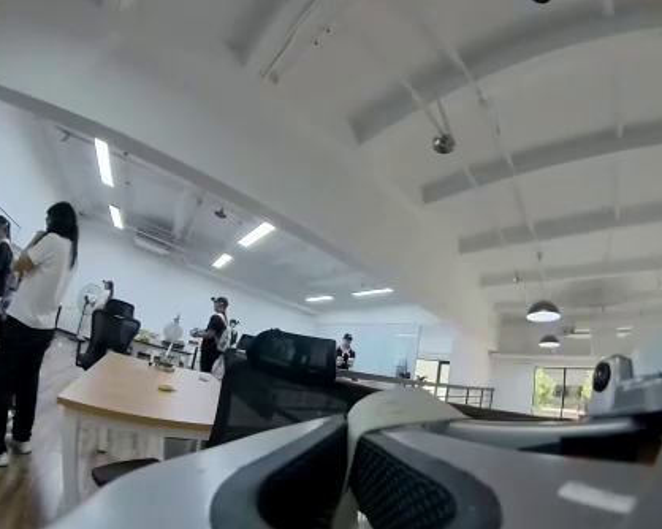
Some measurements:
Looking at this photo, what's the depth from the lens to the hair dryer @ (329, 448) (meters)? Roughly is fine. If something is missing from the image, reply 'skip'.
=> skip
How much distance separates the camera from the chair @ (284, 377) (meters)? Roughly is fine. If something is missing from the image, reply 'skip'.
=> 0.8 meters
